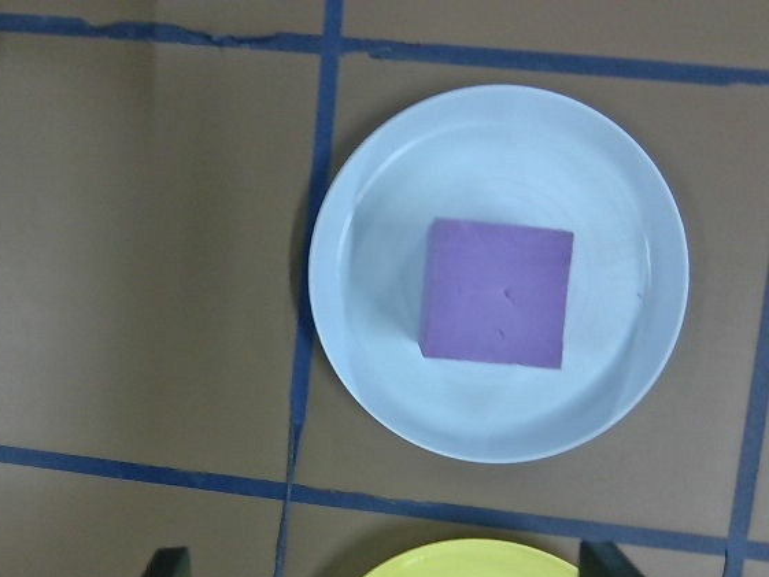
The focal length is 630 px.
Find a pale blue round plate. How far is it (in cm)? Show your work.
Position in the image: (617, 370)
Edge pixels: (309, 274), (690, 274)
Apparent size = 690 − 309 = 381 px
Actual size ≈ 19.5 cm
Distance from the camera = focal length × actual size / apparent size = 630 × 19.5 / 381 = 32.2 cm
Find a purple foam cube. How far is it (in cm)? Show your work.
Position in the image: (496, 292)
Edge pixels: (424, 286), (566, 300)
Apparent size = √((566 − 424)² + (300 − 286)²) = 143 px
Actual size ≈ 6.1 cm
Distance from the camera = focal length × actual size / apparent size = 630 × 6.1 / 143 = 26.9 cm
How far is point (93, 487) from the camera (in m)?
0.36
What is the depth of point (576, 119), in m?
0.32
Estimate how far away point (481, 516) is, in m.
0.35
